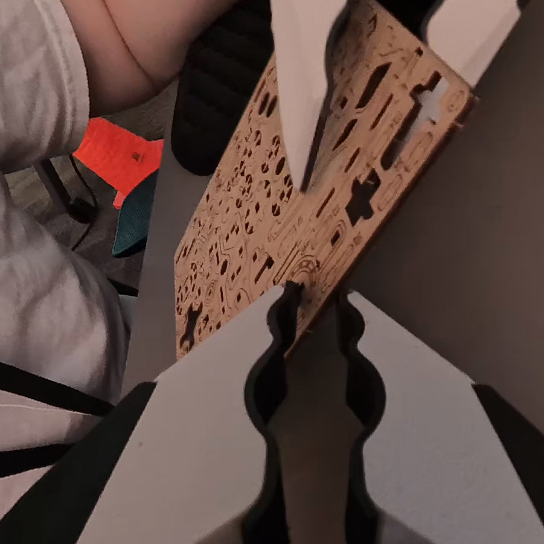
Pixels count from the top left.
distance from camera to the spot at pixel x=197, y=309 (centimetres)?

22.2

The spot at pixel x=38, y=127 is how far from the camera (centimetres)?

35.3

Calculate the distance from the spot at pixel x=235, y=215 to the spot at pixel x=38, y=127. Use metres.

0.209

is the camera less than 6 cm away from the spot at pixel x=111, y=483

No.

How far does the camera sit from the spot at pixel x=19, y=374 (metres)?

0.287

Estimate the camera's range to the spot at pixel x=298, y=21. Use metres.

0.137

